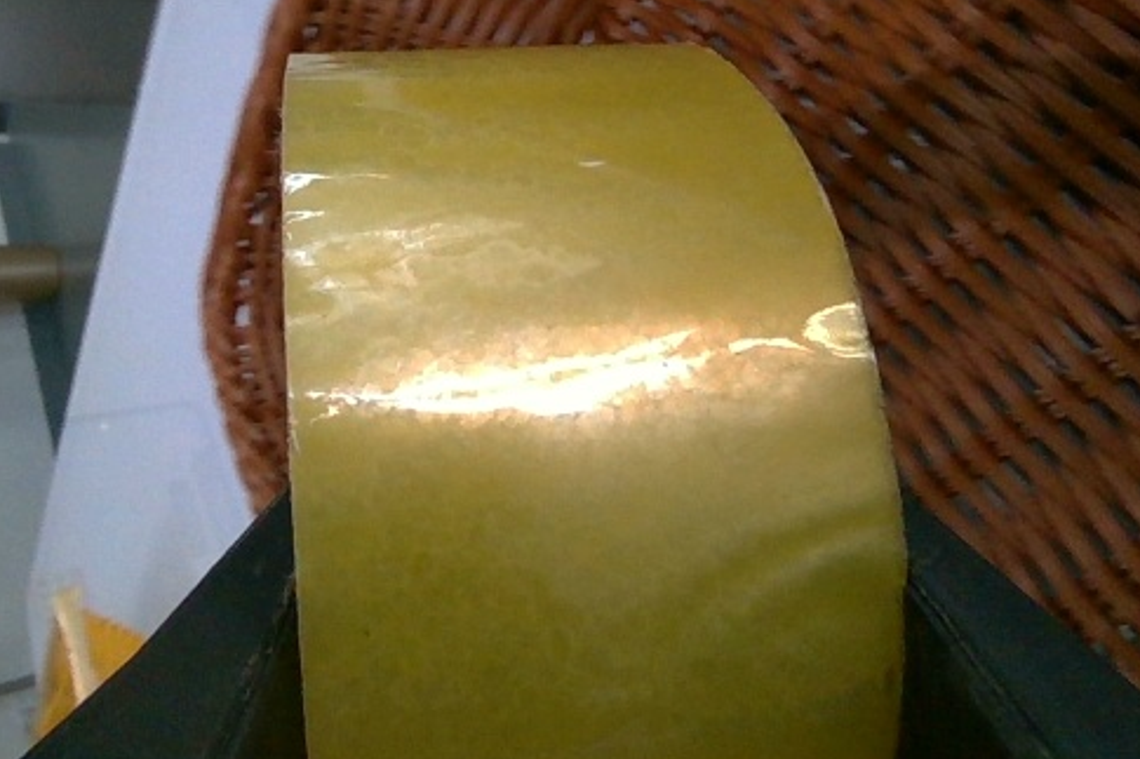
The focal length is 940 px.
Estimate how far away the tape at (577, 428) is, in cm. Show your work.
Actual span ≈ 4.7 cm
Edge pixels: (290, 438), (885, 419)
Apparent span = sqrt((885 - 290)^2 + (438 - 419)^2) = 595 px
Depth = focal length * actual span / apparent span = 940 * 4.7 / 595 = 7.4 cm
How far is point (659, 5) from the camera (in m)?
0.186
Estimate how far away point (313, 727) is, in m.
0.069
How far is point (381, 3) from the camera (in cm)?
19.0
